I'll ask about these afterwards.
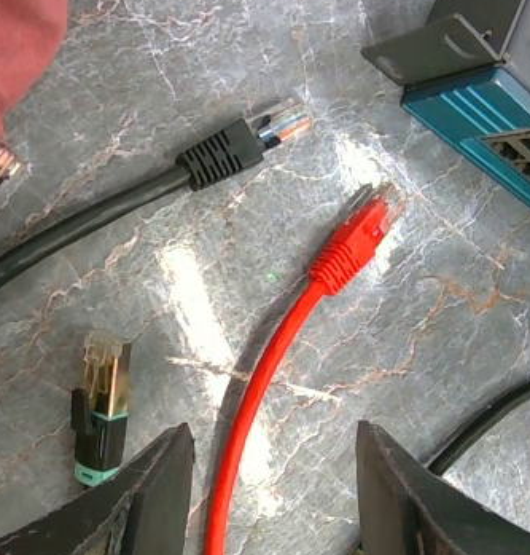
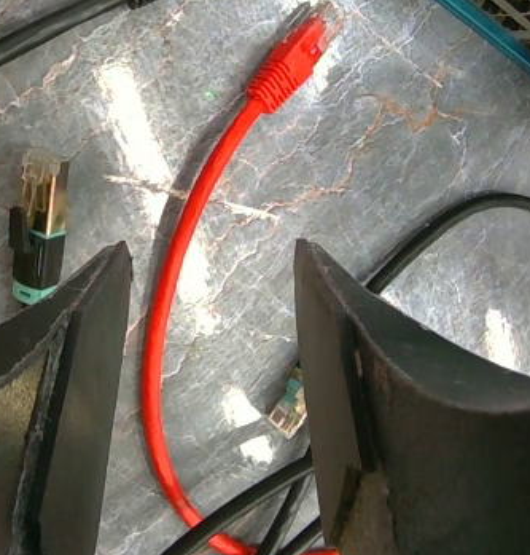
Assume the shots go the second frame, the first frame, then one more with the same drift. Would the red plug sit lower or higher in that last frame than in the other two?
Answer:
lower
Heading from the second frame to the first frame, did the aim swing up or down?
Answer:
up
